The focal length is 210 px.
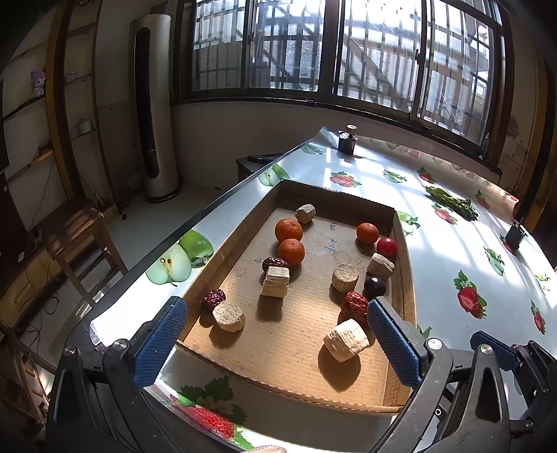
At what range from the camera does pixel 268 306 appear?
20.9 centimetres

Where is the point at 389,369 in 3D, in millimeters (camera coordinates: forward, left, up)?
(152, -105, -127)

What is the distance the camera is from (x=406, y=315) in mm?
175

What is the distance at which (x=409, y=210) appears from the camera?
0.390 meters

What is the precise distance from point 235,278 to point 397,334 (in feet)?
0.626

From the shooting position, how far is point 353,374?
0.505ft

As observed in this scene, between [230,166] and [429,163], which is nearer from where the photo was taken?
[429,163]

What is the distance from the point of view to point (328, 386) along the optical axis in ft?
0.480

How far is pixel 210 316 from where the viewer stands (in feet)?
0.639

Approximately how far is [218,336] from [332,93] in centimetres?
155.8

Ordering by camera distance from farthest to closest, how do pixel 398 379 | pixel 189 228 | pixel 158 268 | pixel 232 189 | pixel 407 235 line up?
pixel 232 189 → pixel 407 235 → pixel 189 228 → pixel 158 268 → pixel 398 379

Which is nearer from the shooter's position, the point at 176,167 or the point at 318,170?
the point at 318,170

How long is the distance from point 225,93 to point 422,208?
5.624 ft

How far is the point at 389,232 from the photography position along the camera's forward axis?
1.032 feet

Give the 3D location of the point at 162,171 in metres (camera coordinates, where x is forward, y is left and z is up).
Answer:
(1.622, 1.002, 0.548)

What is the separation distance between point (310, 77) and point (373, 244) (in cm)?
145.2

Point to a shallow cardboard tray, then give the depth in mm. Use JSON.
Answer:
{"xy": [400, 275], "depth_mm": 227}

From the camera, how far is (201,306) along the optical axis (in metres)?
0.196
